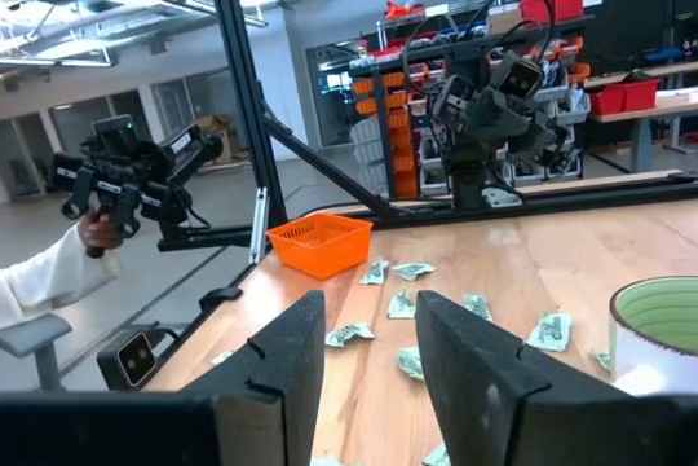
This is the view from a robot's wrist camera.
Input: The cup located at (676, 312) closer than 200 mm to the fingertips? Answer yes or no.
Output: no
